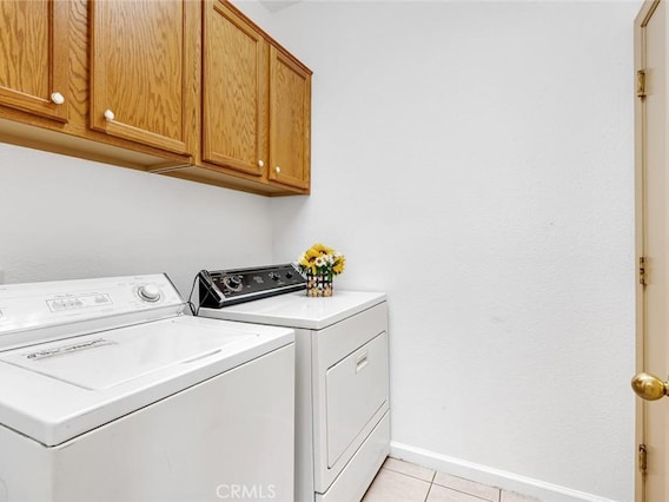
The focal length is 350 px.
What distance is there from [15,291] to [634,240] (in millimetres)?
2244

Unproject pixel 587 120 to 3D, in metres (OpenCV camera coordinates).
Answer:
(1.12, -0.58, 1.55)

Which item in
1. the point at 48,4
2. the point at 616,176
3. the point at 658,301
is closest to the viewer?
the point at 48,4

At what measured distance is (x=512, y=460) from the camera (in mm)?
1692

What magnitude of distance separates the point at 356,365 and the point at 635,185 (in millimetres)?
1405

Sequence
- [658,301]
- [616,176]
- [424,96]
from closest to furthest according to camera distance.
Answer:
[658,301] → [616,176] → [424,96]

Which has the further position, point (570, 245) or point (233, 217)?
point (233, 217)

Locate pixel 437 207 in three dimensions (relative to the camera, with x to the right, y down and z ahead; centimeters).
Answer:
(55, -23, 186)

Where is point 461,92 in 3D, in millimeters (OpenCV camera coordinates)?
(652, -817, 1803)

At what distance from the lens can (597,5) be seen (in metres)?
1.52

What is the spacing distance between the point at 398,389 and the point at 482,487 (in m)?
0.58

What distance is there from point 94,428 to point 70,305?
640 mm

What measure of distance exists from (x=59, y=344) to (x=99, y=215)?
64cm

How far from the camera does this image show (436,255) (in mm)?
1863

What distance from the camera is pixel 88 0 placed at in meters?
1.08

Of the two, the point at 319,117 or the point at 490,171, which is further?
the point at 319,117

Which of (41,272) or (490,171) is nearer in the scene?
(41,272)

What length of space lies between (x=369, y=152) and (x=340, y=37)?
74 cm

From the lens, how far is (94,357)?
0.87 meters

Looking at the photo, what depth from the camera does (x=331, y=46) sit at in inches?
84.9

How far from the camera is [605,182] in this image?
152cm

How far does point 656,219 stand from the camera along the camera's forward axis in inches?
50.4

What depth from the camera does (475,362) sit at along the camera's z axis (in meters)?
1.77
